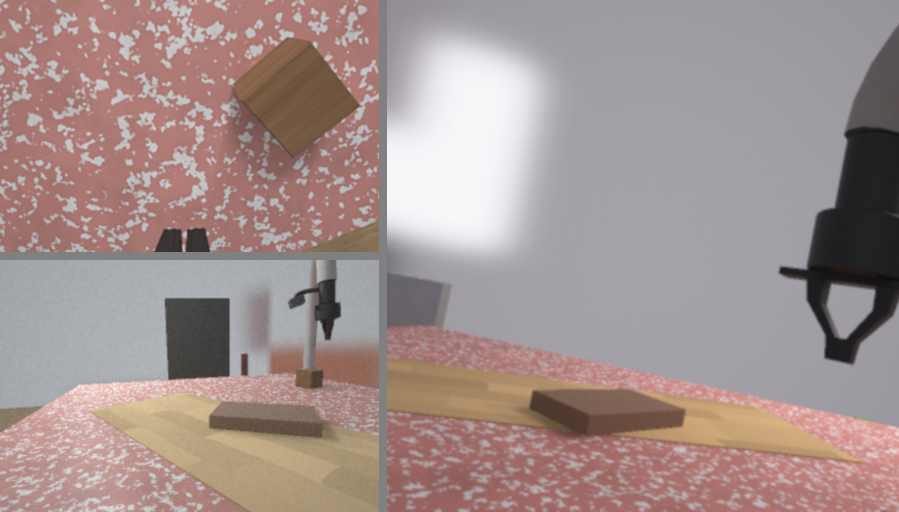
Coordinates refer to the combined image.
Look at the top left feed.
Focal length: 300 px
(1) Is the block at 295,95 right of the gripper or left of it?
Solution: Hmm, right.
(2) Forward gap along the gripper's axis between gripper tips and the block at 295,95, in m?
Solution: Approximately 0.092 m.
